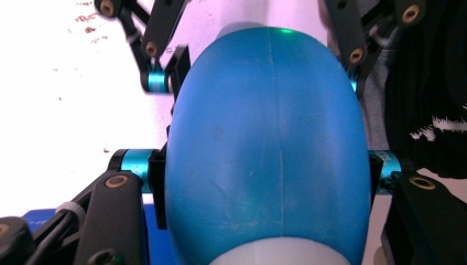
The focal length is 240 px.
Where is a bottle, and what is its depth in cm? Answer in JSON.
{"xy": [267, 149], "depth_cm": 6.6}
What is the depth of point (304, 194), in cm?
6.3
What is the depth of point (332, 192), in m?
0.06
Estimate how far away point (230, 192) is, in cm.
6.5
